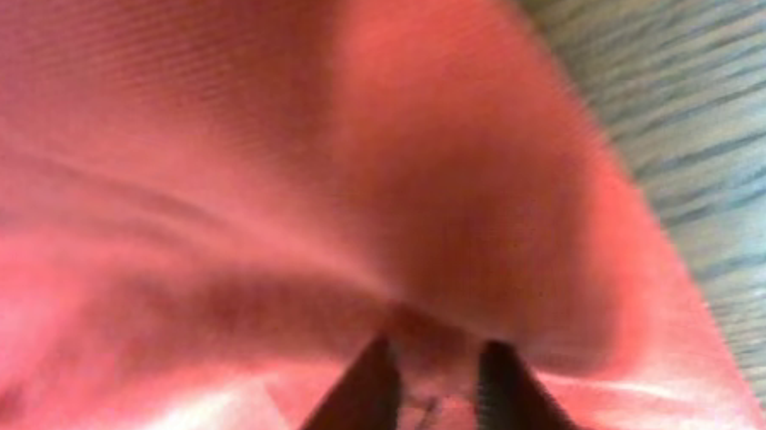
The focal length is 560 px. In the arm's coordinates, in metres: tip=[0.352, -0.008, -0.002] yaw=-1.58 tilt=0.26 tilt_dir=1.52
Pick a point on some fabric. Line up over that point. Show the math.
Fabric: pixel (255, 157)
Where the gripper would land: (439, 360)
Offset right in the image ≈ -0.030 m
Offset up in the image ≈ 0.036 m
Image right, in the arm's axes = (cos(yaw), sin(yaw)) = (cos(-1.58), sin(-1.58)) = (-0.009, -1.000)
Image up, in the arm's axes = (-sin(yaw), cos(yaw)) = (1.000, -0.009)
Move = offset right × image right + offset up × image up = -0.030 × (-0.009, -1.000) + 0.036 × (1.000, -0.009) = (0.036, 0.030) m
Goal = tip + move = (0.352, -0.008) + (0.036, 0.030) = (0.388, 0.022) m
Distance to move = √(0.036² + 0.030²) = 0.047 m
Lined up before moving (within 0.02 m)? 0.047 ≥ 0.02, so no
